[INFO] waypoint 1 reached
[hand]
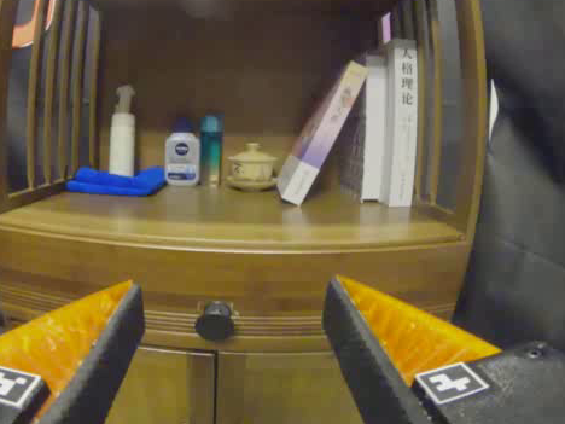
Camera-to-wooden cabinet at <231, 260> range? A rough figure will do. 37 cm
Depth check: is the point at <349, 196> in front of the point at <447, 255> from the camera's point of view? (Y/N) N
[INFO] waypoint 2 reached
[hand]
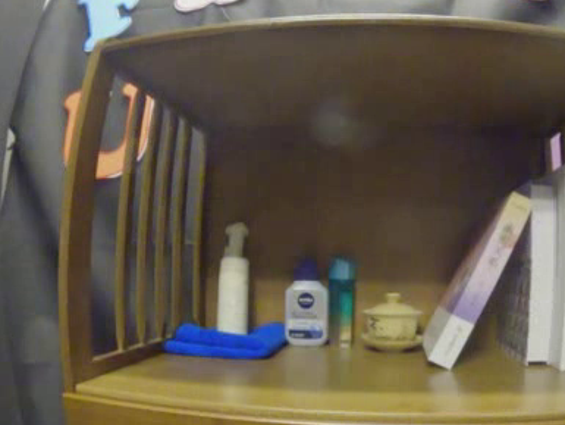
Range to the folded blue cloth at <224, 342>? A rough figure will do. 55 cm
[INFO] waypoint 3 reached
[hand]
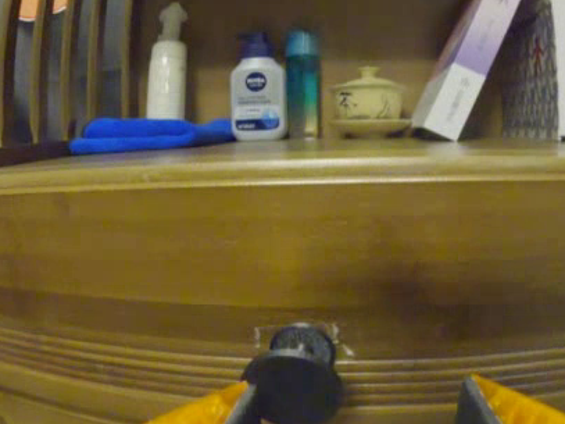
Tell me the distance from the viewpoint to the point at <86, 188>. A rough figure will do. 18 cm
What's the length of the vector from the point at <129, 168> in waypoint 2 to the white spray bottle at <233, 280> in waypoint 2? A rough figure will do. 26 cm
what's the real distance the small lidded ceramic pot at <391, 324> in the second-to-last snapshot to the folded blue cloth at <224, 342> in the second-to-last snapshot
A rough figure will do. 21 cm
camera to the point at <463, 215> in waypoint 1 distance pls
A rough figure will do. 39 cm
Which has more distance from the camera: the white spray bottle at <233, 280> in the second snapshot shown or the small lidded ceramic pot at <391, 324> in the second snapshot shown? the white spray bottle
